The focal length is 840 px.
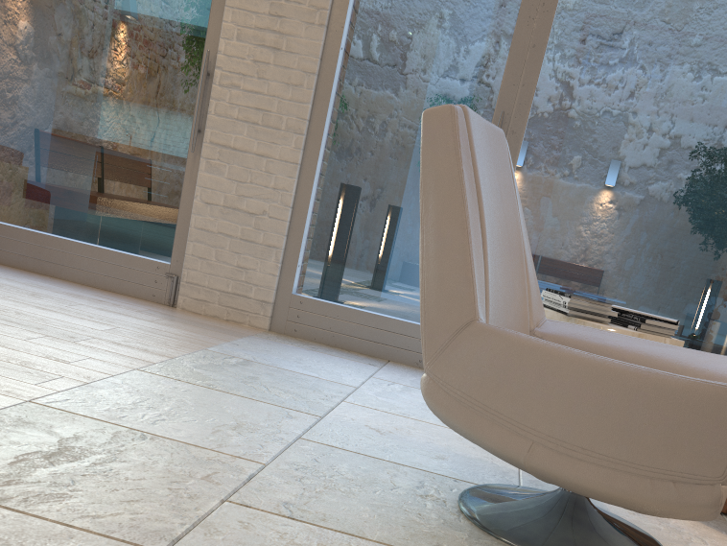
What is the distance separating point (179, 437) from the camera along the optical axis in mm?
2267

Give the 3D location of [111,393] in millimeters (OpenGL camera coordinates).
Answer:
(-781, -369, -2572)

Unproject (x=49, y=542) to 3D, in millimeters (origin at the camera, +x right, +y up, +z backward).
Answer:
(-566, -476, -1435)

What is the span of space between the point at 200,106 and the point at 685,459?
141 inches

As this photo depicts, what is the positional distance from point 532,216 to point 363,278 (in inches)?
37.1

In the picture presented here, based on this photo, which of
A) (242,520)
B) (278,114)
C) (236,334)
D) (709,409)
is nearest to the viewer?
(709,409)

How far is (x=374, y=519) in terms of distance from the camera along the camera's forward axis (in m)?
1.93

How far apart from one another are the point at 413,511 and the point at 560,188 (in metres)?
2.75

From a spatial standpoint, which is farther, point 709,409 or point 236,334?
point 236,334

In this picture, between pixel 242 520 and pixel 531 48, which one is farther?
pixel 531 48

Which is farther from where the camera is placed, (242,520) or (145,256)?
(145,256)

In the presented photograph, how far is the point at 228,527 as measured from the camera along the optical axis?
169cm

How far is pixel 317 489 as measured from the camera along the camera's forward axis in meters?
2.07

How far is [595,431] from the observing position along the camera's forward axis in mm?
1687

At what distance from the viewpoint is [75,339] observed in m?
3.28

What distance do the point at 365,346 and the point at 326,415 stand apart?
167 centimetres

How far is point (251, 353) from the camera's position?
3.83 m

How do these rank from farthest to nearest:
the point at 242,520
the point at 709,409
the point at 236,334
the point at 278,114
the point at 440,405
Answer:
1. the point at 278,114
2. the point at 236,334
3. the point at 440,405
4. the point at 242,520
5. the point at 709,409

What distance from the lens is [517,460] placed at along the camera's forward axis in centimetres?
179

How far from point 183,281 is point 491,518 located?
9.87ft

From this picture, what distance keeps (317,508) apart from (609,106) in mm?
3122

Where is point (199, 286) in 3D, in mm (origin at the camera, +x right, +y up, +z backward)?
(-905, -77, -4690)

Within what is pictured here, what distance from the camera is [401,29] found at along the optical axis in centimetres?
458
